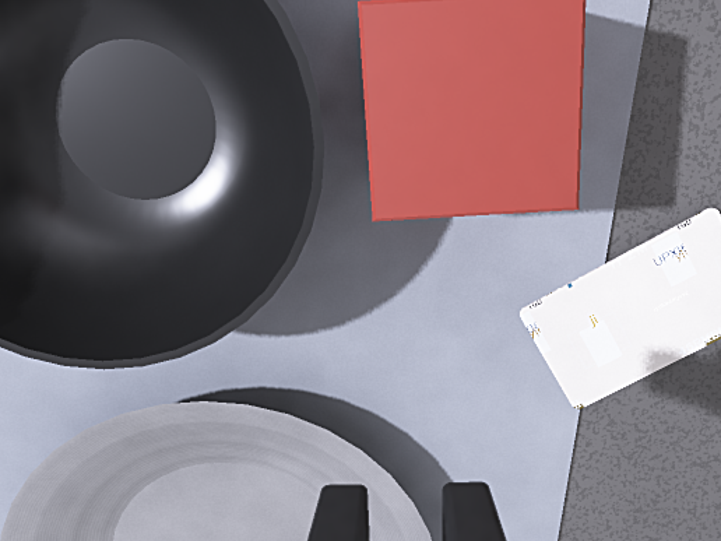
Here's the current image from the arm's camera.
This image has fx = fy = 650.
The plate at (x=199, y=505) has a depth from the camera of 29 centimeters.
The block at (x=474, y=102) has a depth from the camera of 18 centimeters.
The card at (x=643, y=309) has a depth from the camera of 26 centimeters.
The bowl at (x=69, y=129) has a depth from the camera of 24 centimeters.
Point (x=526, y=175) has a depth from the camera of 18 centimeters.
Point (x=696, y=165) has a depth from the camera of 24 centimeters.
